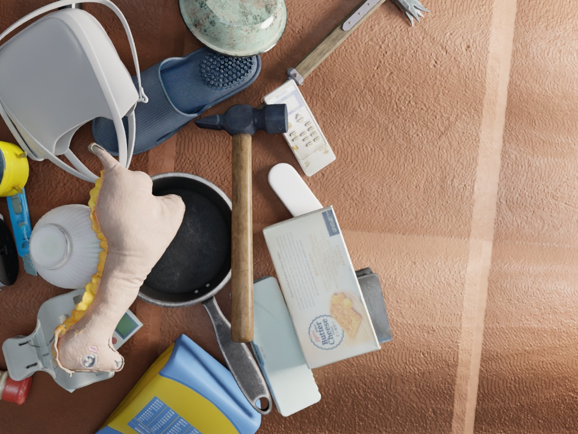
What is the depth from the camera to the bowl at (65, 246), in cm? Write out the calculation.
Edge pixels: (67, 204), (67, 289)
True span across the line of sight ≈ 11.3 cm
Span in pixels = 289 - 204 = 85 px
Focal length ≈ 550 px
Depth = focal length × true span / span in pixels = 550 × 11.3 / 85 = 73.1 cm
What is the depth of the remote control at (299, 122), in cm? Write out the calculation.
Edge pixels: (277, 87), (323, 167)
True span across the line of sight ≈ 13.4 cm
Span in pixels = √((323 - 277)² + (167 - 87)²) = 92 px
Depth = focal length × true span / span in pixels = 550 × 13.4 / 92 = 80.1 cm
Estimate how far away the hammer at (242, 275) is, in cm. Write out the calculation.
Edge pixels: (212, 114), (250, 342)
True span across the line of sight ≈ 31.0 cm
Span in pixels = √((250 - 212)² + (342 - 114)²) = 231 px
Depth = focal length × true span / span in pixels = 550 × 31.0 / 231 = 73.8 cm
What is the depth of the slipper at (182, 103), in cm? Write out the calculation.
Edge pixels: (109, 152), (259, 55)
True span across the line of sight ≈ 24.6 cm
Span in pixels = √((259 - 109)² + (152 - 55)²) = 179 px
Depth = focal length × true span / span in pixels = 550 × 24.6 / 179 = 75.6 cm
